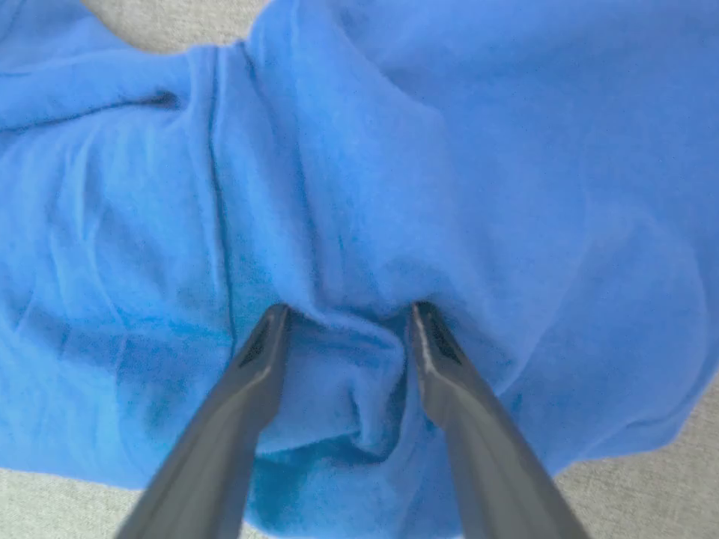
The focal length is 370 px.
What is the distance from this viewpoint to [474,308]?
0.104 metres

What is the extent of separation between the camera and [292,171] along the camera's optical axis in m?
0.108

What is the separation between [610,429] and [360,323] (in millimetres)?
83

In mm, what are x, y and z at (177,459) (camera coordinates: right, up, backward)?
(-30, -32, -62)

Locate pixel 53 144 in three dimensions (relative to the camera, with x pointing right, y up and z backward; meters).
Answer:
(-0.101, 0.041, -0.119)

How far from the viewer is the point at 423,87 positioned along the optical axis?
0.115 m

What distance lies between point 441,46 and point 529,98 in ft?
0.105

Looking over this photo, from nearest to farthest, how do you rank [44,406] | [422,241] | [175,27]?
[422,241], [44,406], [175,27]

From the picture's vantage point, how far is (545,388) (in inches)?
4.47

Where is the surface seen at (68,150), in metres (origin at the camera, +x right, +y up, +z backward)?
(-0.093, 0.038, -0.116)

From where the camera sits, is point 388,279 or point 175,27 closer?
point 388,279

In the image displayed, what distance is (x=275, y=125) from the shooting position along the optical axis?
0.358 ft

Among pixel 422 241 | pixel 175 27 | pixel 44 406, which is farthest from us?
pixel 175 27

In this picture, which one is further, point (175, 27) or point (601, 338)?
point (175, 27)

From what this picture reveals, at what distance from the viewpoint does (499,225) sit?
0.109m

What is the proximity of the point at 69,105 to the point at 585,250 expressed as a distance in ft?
0.563

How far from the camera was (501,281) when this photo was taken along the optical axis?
0.350ft

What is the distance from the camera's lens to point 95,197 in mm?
110

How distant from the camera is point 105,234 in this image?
109mm

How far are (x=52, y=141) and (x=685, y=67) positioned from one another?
20.0cm

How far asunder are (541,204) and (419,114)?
0.149 feet

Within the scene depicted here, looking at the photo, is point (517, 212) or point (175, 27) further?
point (175, 27)
